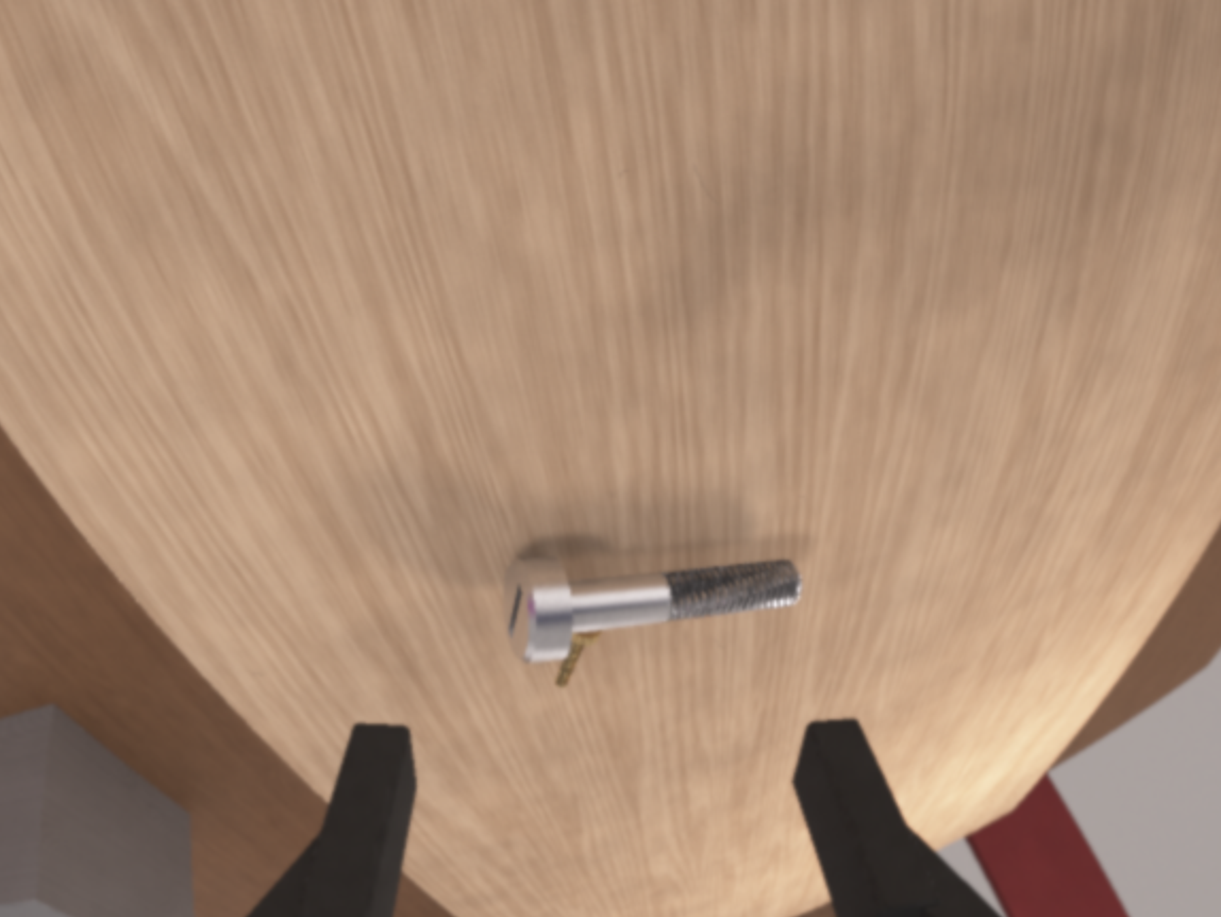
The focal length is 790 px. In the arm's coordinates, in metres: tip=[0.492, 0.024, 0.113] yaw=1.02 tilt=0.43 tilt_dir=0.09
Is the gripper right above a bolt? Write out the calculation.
Bolt: pixel (630, 601)
Spot straight below the gripper: (452, 315)
Error right in the image ≈ 0.052 m
Error up in the image ≈ -0.110 m
Image right, in the arm's axes = (cos(yaw), sin(yaw)) = (cos(1.02), sin(1.02)) = (0.523, 0.852)
Image up, in the arm's axes = (-sin(yaw), cos(yaw)) = (-0.852, 0.523)
Move = error right × image right + error up × image up = 0.052 × (0.523, 0.852) + (-0.110) × (-0.852, 0.523) = (0.121, -0.013) m
New position = tip + move = (0.492, 0.024) + (0.121, -0.013) = (0.613, 0.011) m
Distance to move = √(0.121² + (-0.013)²) = 0.122 m
Lined up (within 0.02 m)? 0.122 ≥ 0.02, so no
